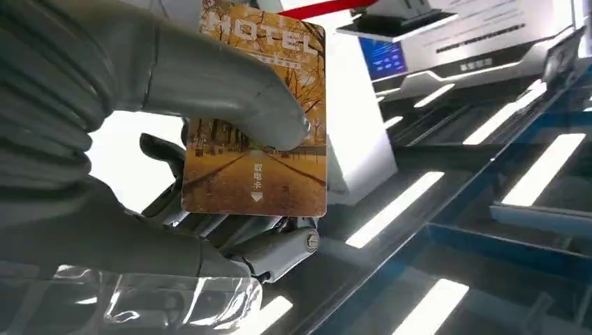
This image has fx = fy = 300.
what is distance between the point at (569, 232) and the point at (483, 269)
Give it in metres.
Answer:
0.589 m
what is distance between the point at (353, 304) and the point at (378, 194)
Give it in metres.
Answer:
1.785 m
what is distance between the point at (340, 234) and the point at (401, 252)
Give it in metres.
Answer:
0.979 m
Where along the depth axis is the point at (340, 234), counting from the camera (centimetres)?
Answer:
319.9 cm
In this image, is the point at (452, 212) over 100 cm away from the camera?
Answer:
Yes
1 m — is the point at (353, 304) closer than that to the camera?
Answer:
No
